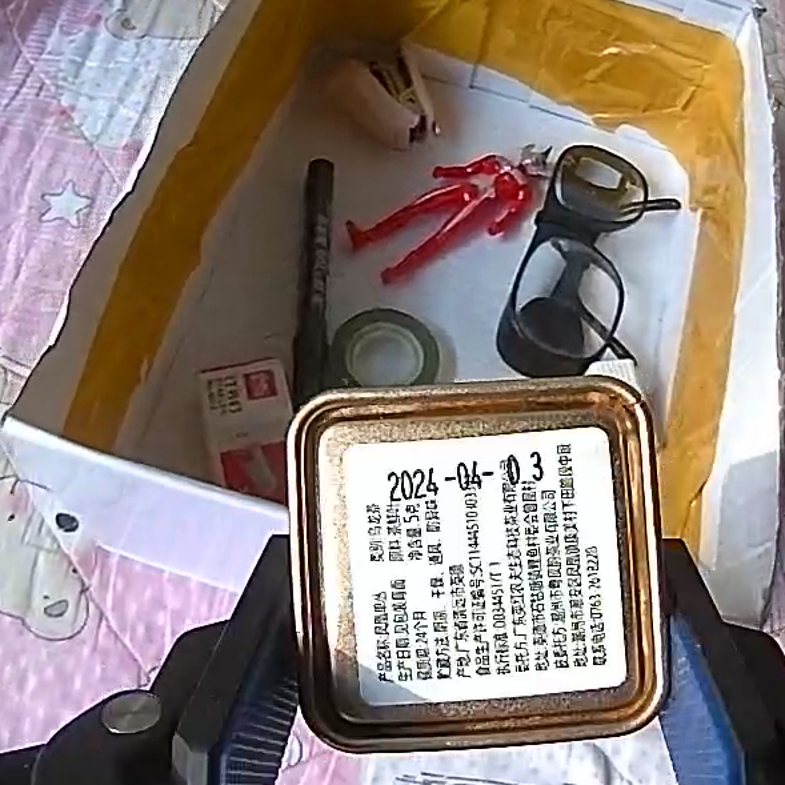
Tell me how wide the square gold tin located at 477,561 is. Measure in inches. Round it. about 2 in
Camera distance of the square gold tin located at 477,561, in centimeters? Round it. about 10 cm
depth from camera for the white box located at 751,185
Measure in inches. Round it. about 13 in
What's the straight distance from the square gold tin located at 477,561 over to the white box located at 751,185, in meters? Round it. about 0.27 m
